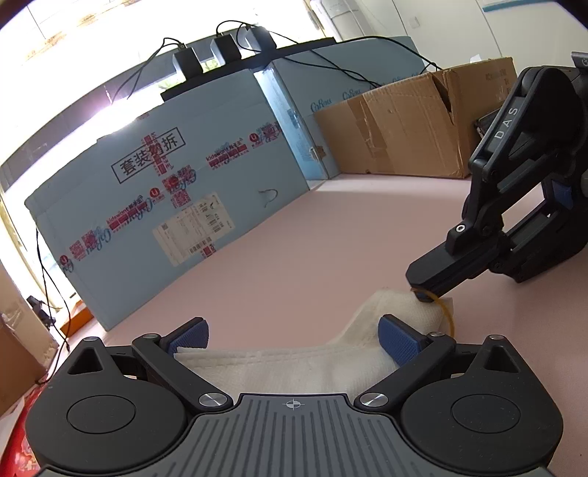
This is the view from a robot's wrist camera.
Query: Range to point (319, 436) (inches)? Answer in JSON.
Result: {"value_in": 1.8}
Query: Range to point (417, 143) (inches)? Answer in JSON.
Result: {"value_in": 12.7}
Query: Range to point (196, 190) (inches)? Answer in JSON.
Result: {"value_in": 17.3}
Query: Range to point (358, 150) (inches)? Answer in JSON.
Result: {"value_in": 18.0}
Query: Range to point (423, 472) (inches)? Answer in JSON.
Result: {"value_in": 1.4}
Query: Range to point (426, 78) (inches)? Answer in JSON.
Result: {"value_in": 9.3}
